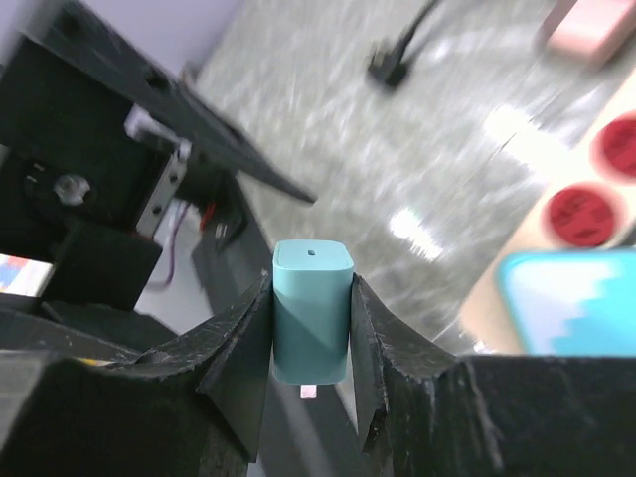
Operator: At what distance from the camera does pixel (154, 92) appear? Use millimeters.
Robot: 155
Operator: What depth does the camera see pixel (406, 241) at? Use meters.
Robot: 0.328
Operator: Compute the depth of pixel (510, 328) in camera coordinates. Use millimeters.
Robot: 231
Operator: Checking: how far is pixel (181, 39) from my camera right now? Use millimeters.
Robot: 659
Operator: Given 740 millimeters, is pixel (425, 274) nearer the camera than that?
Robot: Yes
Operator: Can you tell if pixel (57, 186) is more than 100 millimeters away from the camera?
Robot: Yes
